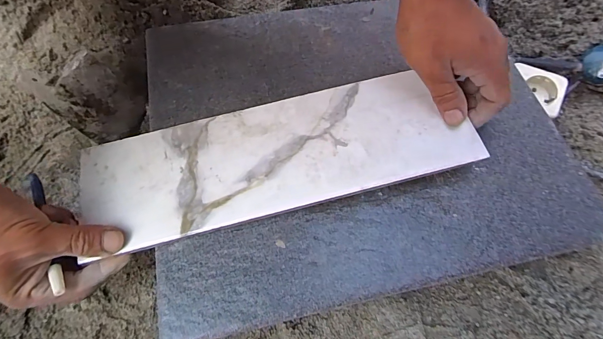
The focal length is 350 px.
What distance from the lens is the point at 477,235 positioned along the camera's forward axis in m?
0.30

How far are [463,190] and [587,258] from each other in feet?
0.49

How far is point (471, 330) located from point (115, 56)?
0.47 meters

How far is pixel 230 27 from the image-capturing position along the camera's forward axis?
1.364 ft

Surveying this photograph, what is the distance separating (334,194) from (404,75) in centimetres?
14.6

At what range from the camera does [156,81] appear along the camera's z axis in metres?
0.37

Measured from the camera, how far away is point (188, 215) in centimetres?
29.7

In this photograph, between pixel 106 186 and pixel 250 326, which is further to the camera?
pixel 106 186

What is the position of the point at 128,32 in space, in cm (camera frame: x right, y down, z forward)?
(-21.6, -17.2, 44.2)

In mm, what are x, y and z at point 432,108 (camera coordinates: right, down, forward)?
(122, -57, 329)

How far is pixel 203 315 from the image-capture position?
0.27m

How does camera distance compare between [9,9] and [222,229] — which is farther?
[9,9]

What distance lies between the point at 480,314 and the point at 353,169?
0.606ft

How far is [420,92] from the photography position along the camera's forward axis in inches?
13.37

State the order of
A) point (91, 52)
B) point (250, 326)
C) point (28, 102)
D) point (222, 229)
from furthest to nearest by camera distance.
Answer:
point (28, 102) > point (91, 52) > point (222, 229) > point (250, 326)

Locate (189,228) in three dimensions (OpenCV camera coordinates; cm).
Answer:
(-9.2, 4.9, 29.2)

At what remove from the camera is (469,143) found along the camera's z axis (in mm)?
311

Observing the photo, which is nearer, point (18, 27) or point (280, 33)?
point (280, 33)

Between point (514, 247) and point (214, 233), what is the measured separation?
254 mm

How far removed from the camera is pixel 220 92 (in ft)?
1.21

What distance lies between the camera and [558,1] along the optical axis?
1.538 ft

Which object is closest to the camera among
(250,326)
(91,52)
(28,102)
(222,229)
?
(250,326)

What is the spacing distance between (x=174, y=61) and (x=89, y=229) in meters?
0.20
